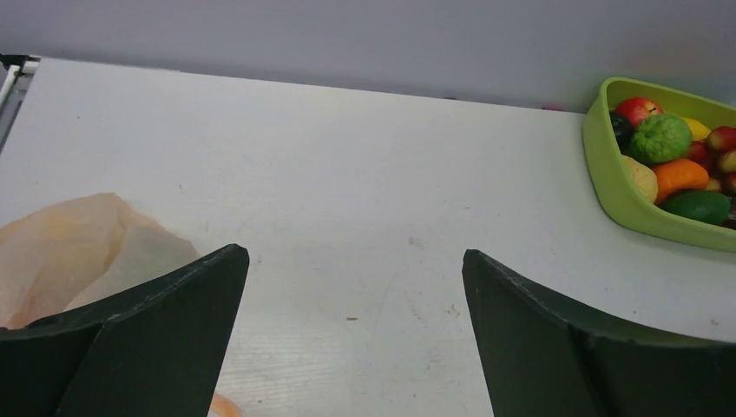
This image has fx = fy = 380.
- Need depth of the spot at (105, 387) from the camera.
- 71 millimetres
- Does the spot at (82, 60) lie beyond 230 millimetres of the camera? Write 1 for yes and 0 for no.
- 1
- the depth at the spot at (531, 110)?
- 664 millimetres
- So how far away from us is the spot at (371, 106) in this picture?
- 583 millimetres
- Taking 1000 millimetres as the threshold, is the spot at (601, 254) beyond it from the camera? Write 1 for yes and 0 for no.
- 0
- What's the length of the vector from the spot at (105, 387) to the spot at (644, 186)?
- 654 millimetres
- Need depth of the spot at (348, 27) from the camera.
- 505 millimetres
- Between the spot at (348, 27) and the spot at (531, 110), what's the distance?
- 362 millimetres
